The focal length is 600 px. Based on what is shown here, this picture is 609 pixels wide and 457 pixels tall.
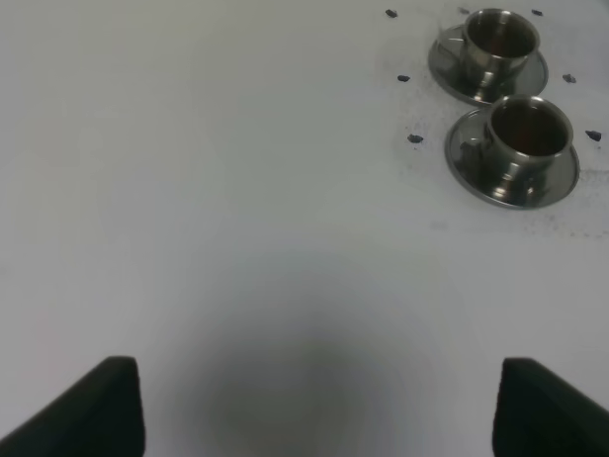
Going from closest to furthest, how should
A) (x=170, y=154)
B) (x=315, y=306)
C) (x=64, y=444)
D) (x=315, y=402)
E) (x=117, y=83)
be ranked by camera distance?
(x=64, y=444), (x=315, y=402), (x=315, y=306), (x=170, y=154), (x=117, y=83)

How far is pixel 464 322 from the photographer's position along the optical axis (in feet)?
1.19

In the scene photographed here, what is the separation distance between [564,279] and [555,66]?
200 millimetres

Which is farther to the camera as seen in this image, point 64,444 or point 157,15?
point 157,15

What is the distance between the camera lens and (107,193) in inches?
15.69

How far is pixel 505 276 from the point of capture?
38.3 centimetres

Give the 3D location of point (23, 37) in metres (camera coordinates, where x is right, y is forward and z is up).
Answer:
(-0.219, 0.473, 0.149)

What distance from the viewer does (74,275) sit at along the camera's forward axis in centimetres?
36.5

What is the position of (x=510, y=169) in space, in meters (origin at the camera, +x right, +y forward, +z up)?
(0.137, 0.401, 0.039)

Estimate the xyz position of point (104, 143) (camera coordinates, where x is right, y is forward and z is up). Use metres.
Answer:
(-0.139, 0.421, 0.059)

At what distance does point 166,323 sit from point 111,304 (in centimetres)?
3.6

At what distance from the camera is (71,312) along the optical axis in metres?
0.35

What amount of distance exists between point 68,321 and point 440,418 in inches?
8.57

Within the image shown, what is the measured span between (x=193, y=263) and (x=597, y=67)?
364 mm

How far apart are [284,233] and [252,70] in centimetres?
15.1

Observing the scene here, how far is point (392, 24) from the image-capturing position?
51.0 centimetres

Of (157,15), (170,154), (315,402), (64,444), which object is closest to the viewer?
(64,444)

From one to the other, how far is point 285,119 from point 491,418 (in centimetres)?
36.4

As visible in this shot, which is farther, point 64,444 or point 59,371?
point 59,371

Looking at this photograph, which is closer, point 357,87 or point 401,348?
point 401,348

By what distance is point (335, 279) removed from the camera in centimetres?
37.5

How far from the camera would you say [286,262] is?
37.9 cm

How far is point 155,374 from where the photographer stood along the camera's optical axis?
0.11m
